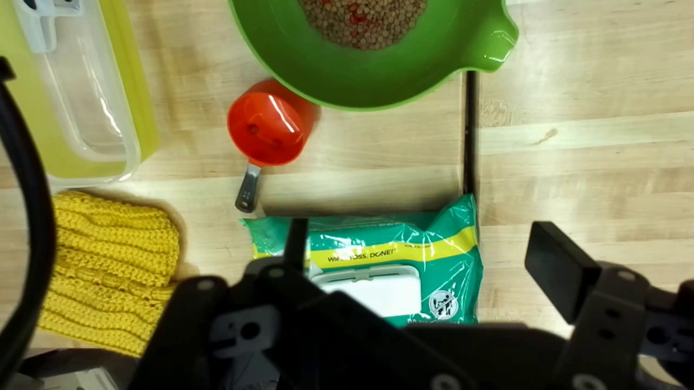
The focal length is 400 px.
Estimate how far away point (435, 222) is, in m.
0.381
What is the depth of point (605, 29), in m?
0.335
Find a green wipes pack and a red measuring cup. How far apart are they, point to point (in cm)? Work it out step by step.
Green wipes pack: at (368, 244), depth: about 38.0 cm
Red measuring cup: at (269, 127), depth: about 38.2 cm
Offset in the image plane: about 14.7 cm
Depth offset = 38.2 - 38.0 = 0.2 cm
Straight-line distance = sqrt(offset in the image plane^2 + depth offset^2) = sqrt(14.7^2 + 0.2^2) = 14.7 cm
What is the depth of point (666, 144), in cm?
36.9
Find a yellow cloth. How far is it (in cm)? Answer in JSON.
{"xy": [113, 259], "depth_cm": 44.6}
